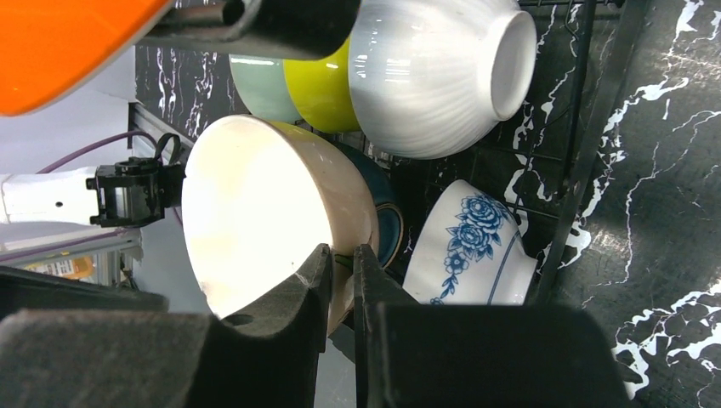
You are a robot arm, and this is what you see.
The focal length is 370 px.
Prompt: Of point [581, 169] and point [45, 238], which has the smaller depth? Return JSON.
Response: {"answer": "point [581, 169]"}

Prompt: Given point [559, 184] and point [662, 171], return the one farther from the camera. Return JSON.
Response: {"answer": "point [559, 184]"}

Prompt: camera to point [107, 113] distance pls
I need it in centimetres. Return JSON.
Response: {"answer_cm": 68.8}

Prompt: Taking 43 cm as the threshold, is point [443, 224] beyond it from the camera? Return JSON.
Response: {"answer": false}

Prompt: Range to point [634, 365] (centimetres)? Return JSON.
Response: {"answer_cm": 23.6}

Prompt: If I drew a straight line from point [45, 238] to point [581, 169], how long would it be (centimetres)? Return JSON.
Response: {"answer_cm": 89.2}

